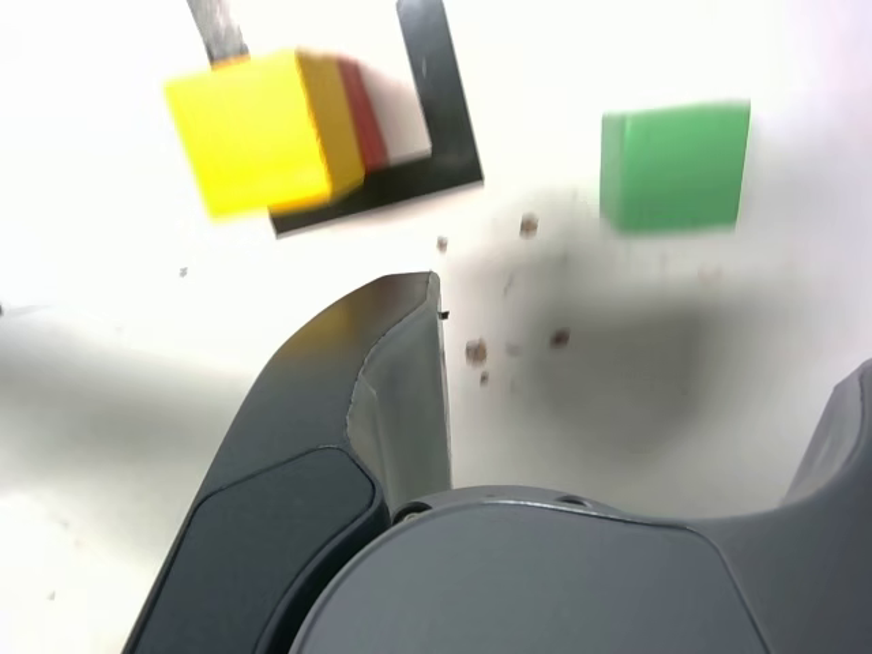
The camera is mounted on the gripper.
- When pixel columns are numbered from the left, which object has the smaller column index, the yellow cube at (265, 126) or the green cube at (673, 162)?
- the yellow cube
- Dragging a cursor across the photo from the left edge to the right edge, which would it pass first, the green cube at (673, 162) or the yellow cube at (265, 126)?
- the yellow cube
